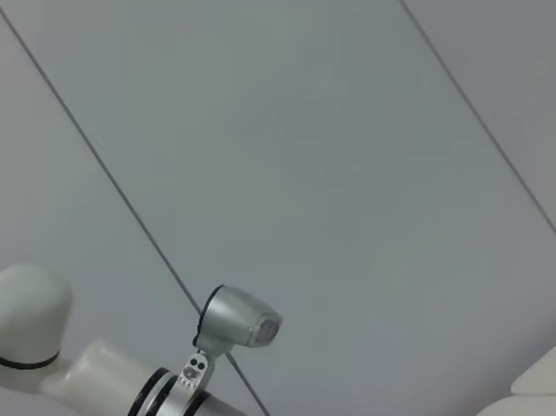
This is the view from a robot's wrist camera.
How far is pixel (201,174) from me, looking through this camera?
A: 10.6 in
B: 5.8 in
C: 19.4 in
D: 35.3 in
D: 35.3 in
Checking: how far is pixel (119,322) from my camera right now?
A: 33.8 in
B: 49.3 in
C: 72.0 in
A: 33.8 in
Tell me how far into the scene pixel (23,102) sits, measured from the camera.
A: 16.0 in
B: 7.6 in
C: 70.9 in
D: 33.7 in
D: 33.7 in
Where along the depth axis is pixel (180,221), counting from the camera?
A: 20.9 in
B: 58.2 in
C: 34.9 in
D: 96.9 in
C: 34.9 in
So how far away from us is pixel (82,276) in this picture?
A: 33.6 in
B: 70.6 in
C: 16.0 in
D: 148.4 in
A: 33.6 in
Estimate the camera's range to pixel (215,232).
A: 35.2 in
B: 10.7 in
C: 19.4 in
A: 35.2 in
